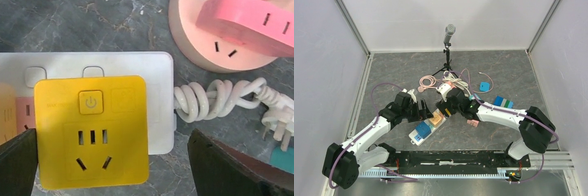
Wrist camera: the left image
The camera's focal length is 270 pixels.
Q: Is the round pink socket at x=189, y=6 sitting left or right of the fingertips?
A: right
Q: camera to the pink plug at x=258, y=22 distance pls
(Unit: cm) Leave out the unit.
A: 15
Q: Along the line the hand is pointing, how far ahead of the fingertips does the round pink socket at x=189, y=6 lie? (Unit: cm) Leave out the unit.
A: 11
